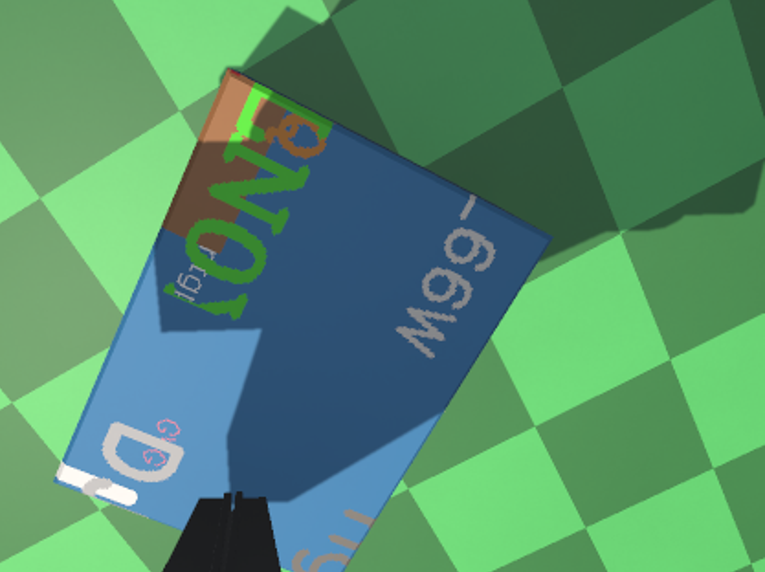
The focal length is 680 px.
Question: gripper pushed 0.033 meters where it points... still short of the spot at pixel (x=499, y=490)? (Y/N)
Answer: Y

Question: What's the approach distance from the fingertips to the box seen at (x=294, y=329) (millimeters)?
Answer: 11 millimeters

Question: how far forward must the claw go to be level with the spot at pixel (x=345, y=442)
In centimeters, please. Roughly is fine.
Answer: 1 centimeter

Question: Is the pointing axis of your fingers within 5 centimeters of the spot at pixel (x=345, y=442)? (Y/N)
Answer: Y

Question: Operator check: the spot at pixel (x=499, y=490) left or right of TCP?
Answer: right

